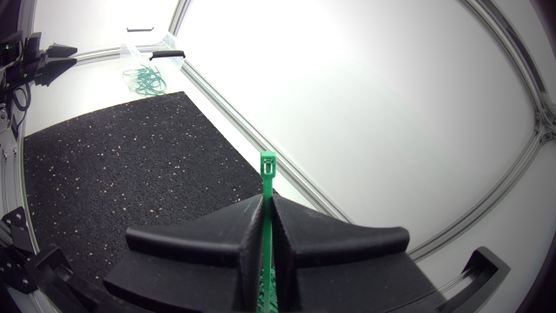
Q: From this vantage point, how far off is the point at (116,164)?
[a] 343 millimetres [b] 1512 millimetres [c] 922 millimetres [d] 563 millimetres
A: a
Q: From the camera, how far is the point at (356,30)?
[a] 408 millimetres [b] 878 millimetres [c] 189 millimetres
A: a
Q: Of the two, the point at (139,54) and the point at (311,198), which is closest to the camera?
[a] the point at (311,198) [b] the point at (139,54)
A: b
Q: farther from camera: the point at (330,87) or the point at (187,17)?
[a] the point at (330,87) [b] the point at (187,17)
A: b
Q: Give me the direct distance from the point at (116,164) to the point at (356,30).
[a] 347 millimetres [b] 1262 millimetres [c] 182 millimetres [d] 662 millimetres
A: d
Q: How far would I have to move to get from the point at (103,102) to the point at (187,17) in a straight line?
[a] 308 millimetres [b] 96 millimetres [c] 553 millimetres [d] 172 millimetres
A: c
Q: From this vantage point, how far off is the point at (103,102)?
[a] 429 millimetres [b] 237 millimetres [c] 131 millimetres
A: a
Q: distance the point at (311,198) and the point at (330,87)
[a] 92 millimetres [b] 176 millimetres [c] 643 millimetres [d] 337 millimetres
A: d
